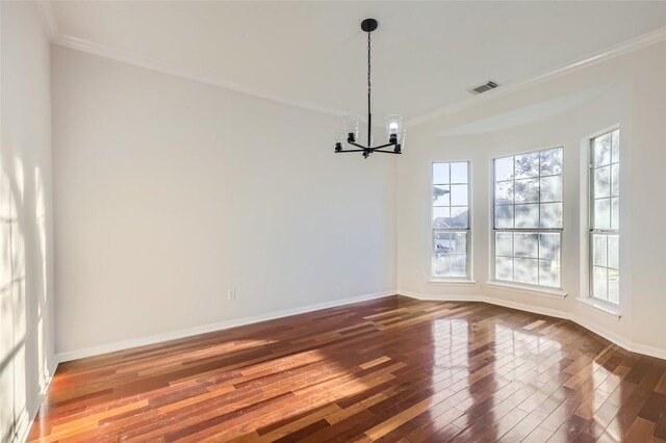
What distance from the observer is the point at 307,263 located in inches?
179

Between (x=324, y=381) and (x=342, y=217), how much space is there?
8.75ft

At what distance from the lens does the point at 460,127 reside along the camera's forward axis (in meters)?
4.84

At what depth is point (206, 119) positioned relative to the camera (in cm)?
373

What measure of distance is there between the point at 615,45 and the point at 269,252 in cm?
426

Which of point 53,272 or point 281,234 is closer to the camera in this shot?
point 53,272

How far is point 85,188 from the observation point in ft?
10.1

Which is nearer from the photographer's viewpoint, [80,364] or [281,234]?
[80,364]

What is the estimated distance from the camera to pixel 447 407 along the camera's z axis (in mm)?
2227

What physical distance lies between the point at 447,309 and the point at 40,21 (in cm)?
528

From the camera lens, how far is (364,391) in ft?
7.98

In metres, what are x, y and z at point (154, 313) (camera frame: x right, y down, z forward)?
(-1.88, 0.97, 3.43)

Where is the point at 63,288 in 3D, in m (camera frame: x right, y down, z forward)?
(-2.47, 0.62, 2.99)

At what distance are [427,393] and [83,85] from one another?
13.2 ft

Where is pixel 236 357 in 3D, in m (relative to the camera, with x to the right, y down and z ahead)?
(-0.90, 1.28, 3.06)

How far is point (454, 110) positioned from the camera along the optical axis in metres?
4.80

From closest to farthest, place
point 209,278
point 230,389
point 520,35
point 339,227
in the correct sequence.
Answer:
point 230,389 < point 520,35 < point 209,278 < point 339,227

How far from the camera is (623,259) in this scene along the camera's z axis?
323 cm

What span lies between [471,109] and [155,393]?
192 inches

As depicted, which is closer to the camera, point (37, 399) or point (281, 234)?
point (37, 399)

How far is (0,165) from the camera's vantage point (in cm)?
170

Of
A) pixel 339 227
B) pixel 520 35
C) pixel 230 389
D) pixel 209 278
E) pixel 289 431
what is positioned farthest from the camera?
pixel 339 227

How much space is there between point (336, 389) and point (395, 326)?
163 centimetres
